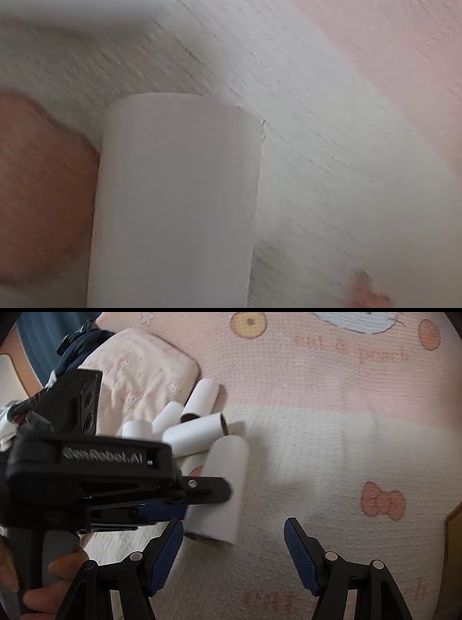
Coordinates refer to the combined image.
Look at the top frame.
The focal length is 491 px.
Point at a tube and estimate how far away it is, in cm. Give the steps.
Location: (172, 277)
Endpoints: (88, 282), (248, 298)
Size in the image = √((248 − 88)² + (298 − 282)²) = 161 px
Physical size ≈ 4.0 cm
Depth = focal length × physical size ÷ size in the image = 491 × 4.0 ÷ 161 = 12.2 cm
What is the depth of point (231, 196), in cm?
11.8
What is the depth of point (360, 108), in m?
0.26
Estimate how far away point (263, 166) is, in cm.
20.2
